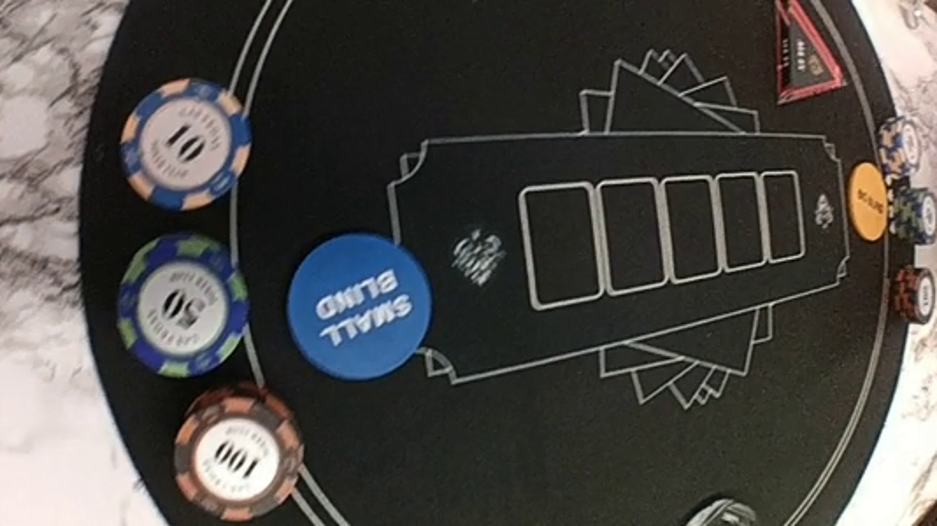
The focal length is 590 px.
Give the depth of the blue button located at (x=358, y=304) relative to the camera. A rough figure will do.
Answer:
196 mm
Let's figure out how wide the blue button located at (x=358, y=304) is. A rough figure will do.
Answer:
48 mm
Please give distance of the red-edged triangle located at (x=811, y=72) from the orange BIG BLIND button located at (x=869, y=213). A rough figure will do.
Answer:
98 mm
